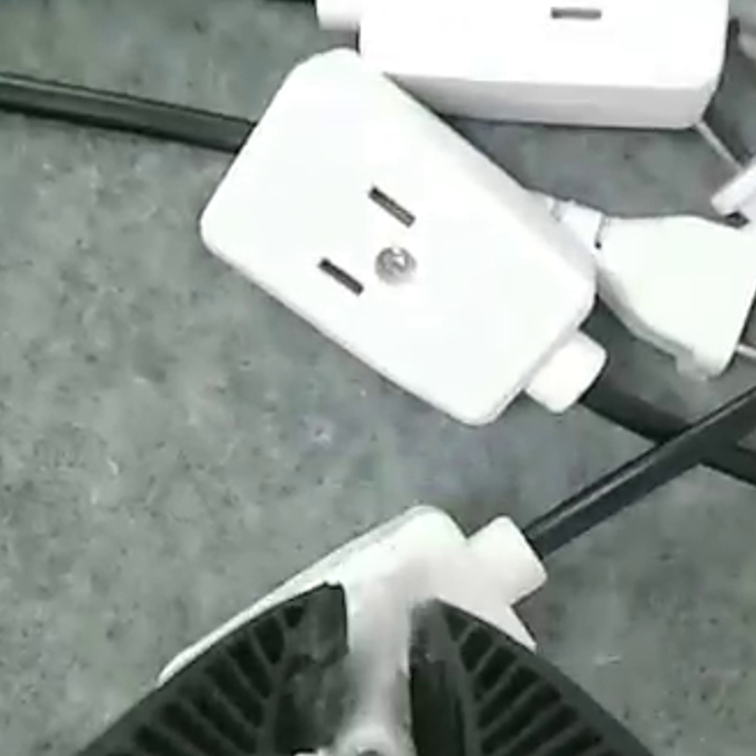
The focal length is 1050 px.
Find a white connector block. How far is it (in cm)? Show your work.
Position in the image: (558, 15)
Edges: (320, 17), (727, 17)
Size in pixels = 727 - 320 = 407 px
Actual size ~ 5.2 cm
Depth = focal length * actual size / size in pixels = 1050 * 5.2 / 407 = 13.4 cm
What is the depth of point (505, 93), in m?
0.137
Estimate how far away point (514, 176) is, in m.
0.155
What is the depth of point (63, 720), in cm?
15.6
